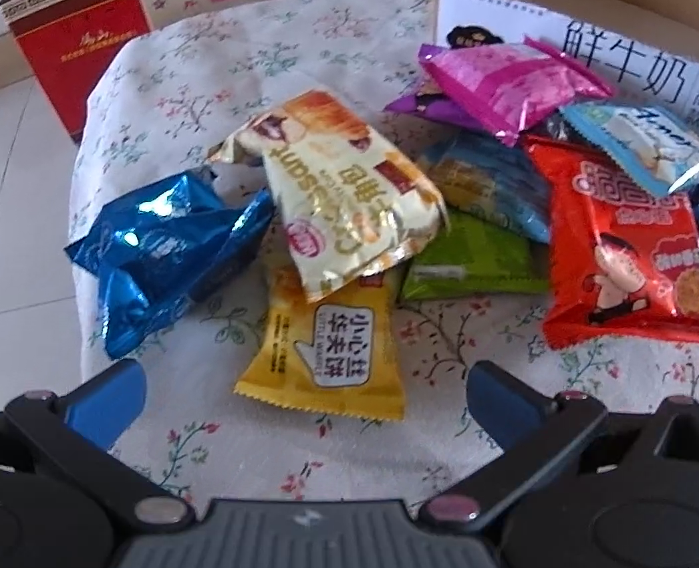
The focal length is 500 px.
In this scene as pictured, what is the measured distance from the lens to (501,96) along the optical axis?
0.705 ft

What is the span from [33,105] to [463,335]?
933 millimetres

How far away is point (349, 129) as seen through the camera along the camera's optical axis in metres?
0.225

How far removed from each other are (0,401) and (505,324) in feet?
1.927

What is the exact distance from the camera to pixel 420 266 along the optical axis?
222mm

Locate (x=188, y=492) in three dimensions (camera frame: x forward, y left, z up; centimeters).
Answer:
(18.8, 6.6, -8.9)

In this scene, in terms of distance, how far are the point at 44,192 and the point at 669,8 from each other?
0.850 m

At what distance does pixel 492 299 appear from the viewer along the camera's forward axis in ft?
0.753

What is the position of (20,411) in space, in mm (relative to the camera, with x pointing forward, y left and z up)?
(78, 62, -26)

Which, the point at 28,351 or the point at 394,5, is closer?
the point at 394,5

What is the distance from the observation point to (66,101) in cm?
59.9

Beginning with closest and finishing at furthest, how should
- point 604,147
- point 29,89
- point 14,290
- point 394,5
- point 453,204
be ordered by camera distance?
1. point 604,147
2. point 453,204
3. point 394,5
4. point 14,290
5. point 29,89

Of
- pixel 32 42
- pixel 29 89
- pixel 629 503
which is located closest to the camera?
pixel 629 503

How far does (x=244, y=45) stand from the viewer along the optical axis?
1.151 ft

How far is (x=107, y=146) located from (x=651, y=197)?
32.5 cm

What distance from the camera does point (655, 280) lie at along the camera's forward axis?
0.179m

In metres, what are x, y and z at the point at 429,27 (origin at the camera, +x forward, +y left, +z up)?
(0.353, -0.067, 0.200)

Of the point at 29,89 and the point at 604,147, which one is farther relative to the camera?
the point at 29,89

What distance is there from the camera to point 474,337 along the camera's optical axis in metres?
0.221

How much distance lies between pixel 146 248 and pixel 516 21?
9.80 inches

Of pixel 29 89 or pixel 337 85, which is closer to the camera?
pixel 337 85

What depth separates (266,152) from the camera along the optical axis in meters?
0.216

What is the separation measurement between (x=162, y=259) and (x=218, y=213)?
32 mm
